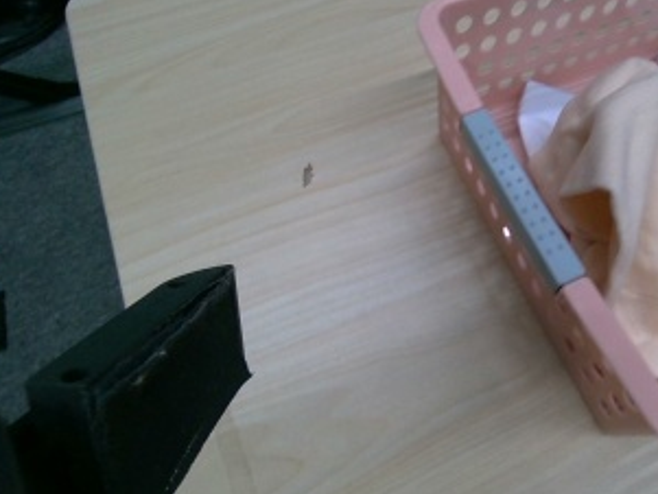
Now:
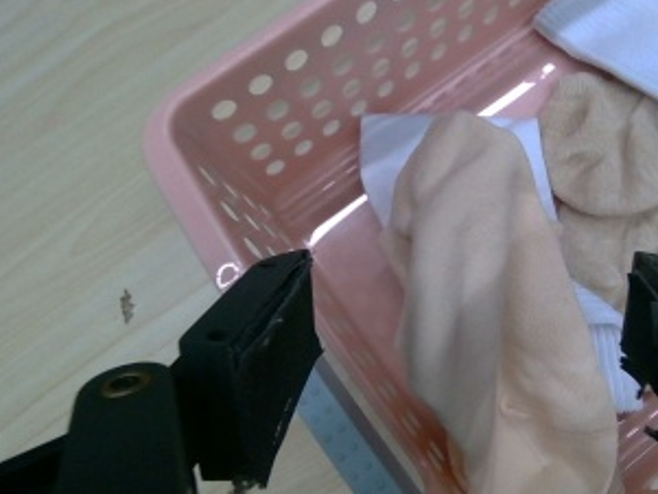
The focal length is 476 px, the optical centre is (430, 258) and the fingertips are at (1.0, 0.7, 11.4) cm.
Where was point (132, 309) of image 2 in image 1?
[311, 177]
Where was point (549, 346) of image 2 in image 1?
out of view
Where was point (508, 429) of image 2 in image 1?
[619, 306]
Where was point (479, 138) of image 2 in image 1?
[648, 70]
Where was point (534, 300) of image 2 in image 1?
out of view
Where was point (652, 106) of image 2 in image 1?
out of view
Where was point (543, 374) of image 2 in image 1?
out of view
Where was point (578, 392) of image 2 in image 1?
out of view
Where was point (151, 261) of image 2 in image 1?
[335, 149]
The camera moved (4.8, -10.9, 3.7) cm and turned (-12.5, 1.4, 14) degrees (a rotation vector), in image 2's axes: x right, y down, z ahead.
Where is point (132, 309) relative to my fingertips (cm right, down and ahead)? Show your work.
In image 1: (311, 177)
Lens distortion: small
Without the rotation = (311, 177) rotated by (12.5, -1.4, -14) degrees = (261, 100)
Disparity in y = 100 − 309 = -209 px
Pixels from centre = 100 − 258 = -158 px
Depth = (focal length × move down − pixels from centre × move ahead) / disparity = (476 × (-10.9) − (-158) × 3.7) / (-209) = (-5188.4 − (-584.6)) / (-209) = -4603.8 / (-209) = 22.0 cm
Right of the camera = (x − centre x) × depth / focal length = (132 − 430) × 22.0 / 476 = -13.8 cm
Down from the camera = (y − centre y) × depth / focal length = (309 − 258) × 22.0 / 476 = 2.4 cm
Offset = (right, down, depth) − fingertips = (-13.8, 2.4, 22.0) − (1.0, 0.7, 11.4) = (-14.8, 1.7, 10.6) cm
Between the fingers? no
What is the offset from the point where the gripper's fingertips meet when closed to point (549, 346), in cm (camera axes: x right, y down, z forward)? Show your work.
In image 1: out of view, so can't triangulate
Depth by eye ≈ 16.1 cm
Right of the camera = (x − centre x) × depth / focal length = (549 − 430) × 16.1 / 476 = 4.0 cm
Down from the camera = (y − centre y) × depth / focal length = (346 − 258) × 16.1 / 476 = 3.0 cm
Offset = (right, down, depth) − fingertips = (4.0, 3.0, 16.1) − (1.0, 0.7, 11.4) = (3.0, 2.3, 4.7) cm
Between the fingers? no
